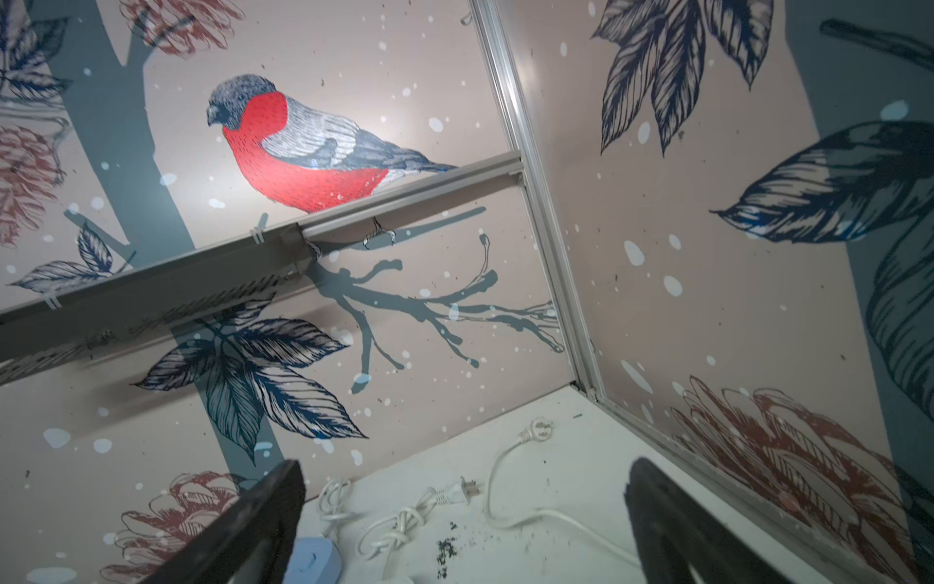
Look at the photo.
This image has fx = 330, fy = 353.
Query: Estimate the distance between the fingertips and the blue power socket located at (316,558). Use a full sentence.
Result: The distance separating the blue power socket located at (316,558) from the fingertips is 41.3 cm.
